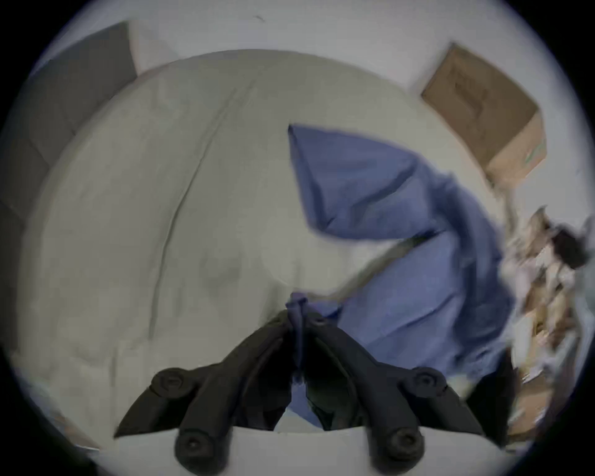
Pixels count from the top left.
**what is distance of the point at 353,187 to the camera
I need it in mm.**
181 mm.

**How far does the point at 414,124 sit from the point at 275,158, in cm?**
44.1 cm.

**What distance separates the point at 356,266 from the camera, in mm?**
155 mm.

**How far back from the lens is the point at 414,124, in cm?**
34.5 cm.

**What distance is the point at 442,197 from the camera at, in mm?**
211 mm.

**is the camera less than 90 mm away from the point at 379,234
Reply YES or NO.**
NO.

